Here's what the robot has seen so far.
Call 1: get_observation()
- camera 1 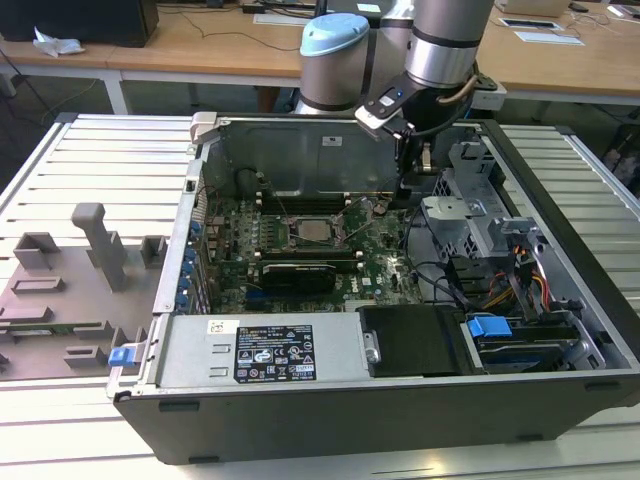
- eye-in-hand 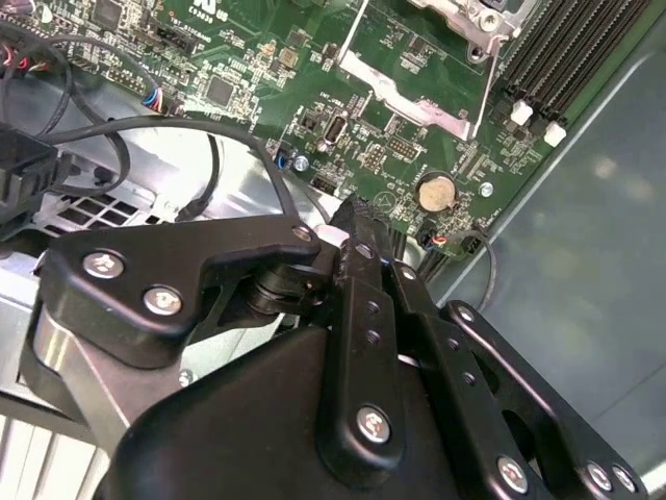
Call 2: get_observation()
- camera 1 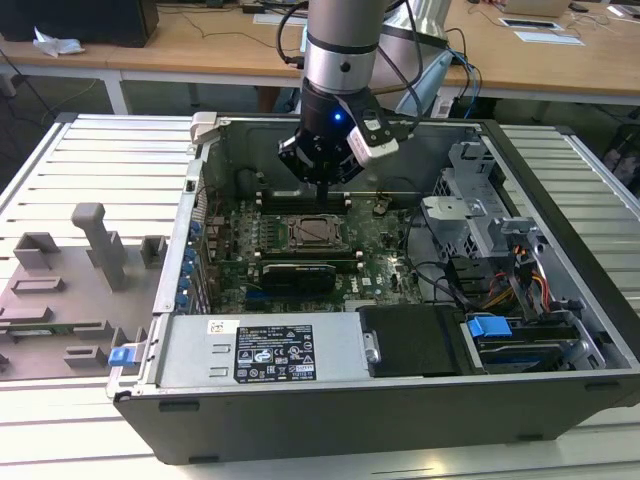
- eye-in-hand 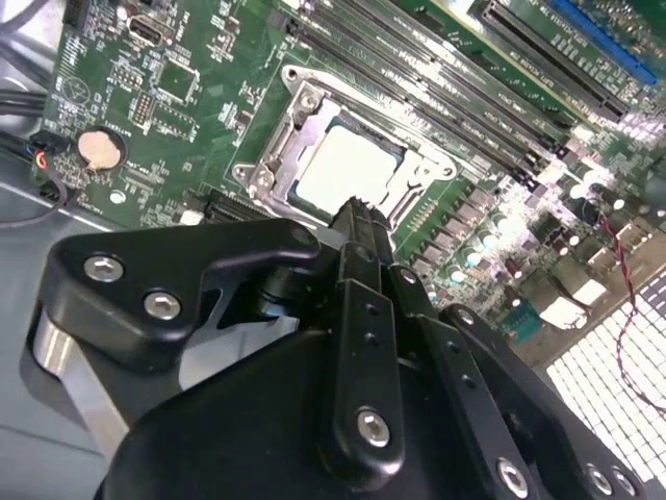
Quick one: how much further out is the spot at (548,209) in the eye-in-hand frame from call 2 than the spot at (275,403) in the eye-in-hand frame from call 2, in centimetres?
16.6 cm
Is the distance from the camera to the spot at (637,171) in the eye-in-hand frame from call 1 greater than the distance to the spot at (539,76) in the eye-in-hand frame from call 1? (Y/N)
N
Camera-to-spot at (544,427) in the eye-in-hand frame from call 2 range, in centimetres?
8.8 cm
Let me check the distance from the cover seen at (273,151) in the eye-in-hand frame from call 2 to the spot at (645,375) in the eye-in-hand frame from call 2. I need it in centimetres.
21.3 cm
